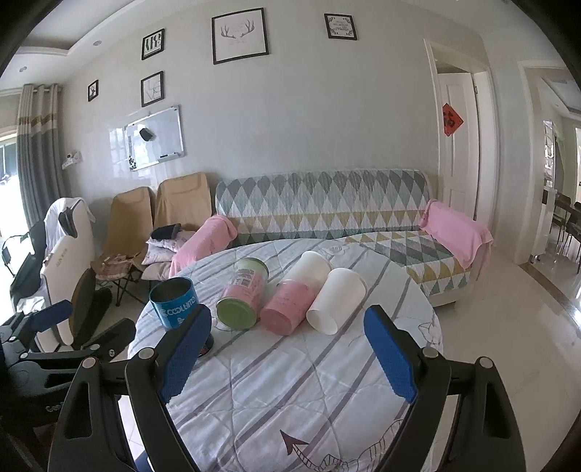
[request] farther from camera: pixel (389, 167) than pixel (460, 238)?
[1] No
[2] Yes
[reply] [2]
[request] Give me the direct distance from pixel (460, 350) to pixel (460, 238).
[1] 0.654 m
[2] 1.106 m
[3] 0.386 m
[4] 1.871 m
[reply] [1]
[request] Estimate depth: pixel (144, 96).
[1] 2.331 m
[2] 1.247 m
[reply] [2]
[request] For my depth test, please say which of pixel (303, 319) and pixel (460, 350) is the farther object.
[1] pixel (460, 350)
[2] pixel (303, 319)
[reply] [1]
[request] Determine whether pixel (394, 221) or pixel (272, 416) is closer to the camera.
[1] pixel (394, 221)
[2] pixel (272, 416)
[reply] [2]
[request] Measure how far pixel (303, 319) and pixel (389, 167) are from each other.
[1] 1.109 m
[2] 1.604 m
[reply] [2]
